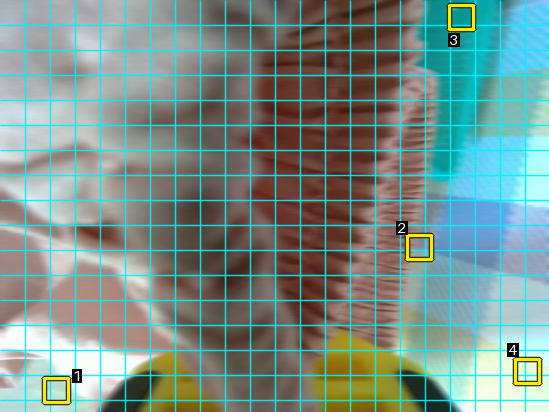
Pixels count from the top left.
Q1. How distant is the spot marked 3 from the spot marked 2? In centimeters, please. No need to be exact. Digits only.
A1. 32

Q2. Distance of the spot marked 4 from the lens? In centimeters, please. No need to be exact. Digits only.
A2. 38

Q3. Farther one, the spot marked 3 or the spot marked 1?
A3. spot marked 3

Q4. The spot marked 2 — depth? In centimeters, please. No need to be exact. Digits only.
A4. 51

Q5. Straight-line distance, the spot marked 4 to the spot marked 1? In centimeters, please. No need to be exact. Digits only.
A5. 49

